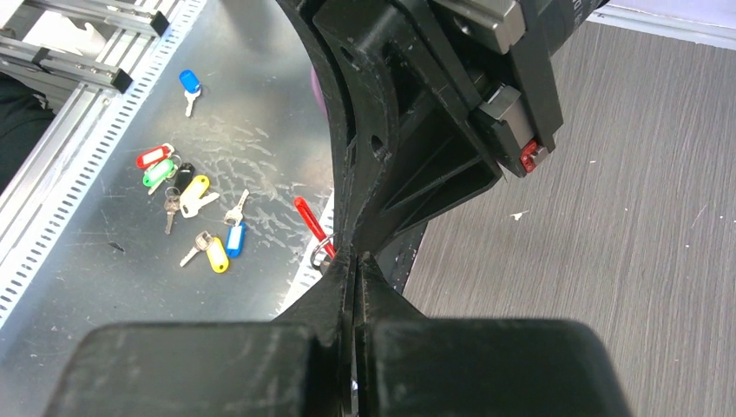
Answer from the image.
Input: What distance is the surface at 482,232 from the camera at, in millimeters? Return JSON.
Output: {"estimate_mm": 455}
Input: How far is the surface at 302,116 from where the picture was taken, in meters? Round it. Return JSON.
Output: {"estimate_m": 0.53}
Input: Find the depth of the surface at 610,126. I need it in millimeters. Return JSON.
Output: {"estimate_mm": 480}
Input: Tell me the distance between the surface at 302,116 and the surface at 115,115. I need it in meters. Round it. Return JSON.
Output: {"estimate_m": 0.29}
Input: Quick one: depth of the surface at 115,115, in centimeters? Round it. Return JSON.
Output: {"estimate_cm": 57}
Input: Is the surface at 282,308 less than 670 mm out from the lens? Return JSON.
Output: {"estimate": true}
